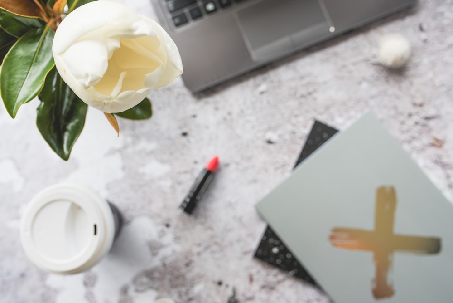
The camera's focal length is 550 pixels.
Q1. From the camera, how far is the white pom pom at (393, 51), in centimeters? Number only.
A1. 61.9

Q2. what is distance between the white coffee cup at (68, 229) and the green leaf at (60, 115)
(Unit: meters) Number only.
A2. 0.135

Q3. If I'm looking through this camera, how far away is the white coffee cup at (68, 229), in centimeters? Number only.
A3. 56.2

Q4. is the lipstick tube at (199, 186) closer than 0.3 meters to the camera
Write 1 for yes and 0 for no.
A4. 0

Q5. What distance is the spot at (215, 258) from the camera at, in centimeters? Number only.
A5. 62.4

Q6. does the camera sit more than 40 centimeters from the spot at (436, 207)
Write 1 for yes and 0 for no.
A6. 1

